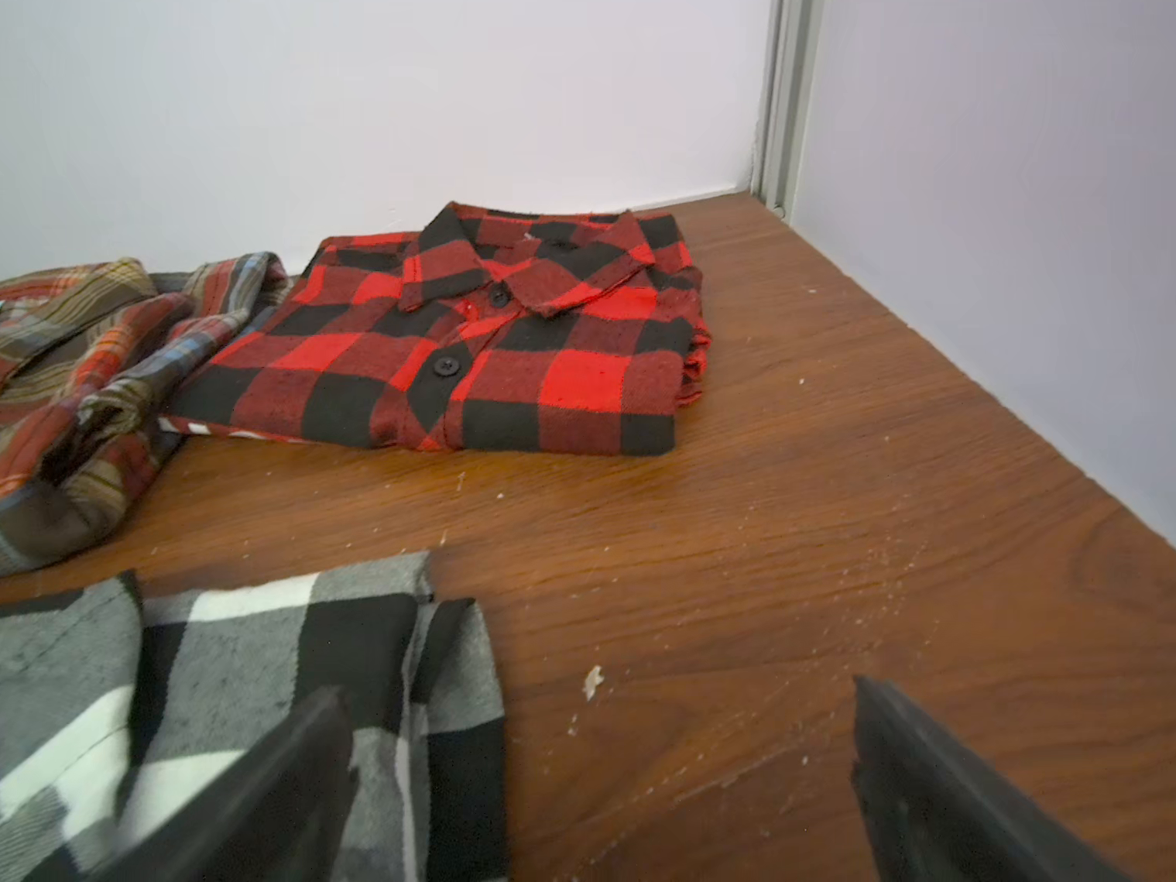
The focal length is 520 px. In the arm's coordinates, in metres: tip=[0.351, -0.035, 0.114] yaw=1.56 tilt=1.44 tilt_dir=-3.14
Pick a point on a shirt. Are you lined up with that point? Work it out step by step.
Shirt: pixel (492, 331)
Where the gripper would land, going straight down: below the picture
Gap right in the picture ≈ -0.052 m
Gap up in the picture ≈ 0.247 m
Picture right, in the arm's axes = (cos(yaw), sin(yaw)) = (cos(1.56), sin(1.56)) = (0.011, 1.000)
Picture up, in the arm's axes = (-sin(yaw), cos(yaw)) = (-1.000, 0.011)
Move = gap right · picture right + gap up · picture up = -0.052 · (0.011, 1.000) + 0.247 · (-1.000, 0.011) = (-0.248, -0.049) m
Target = tip + move = (0.351, -0.035) + (-0.248, -0.049) = (0.103, -0.084) m
Distance to move = √((-0.248)² + (-0.049)²) = 0.253 m
Lined up (within 0.02 m)? 0.253 ≥ 0.02, so no
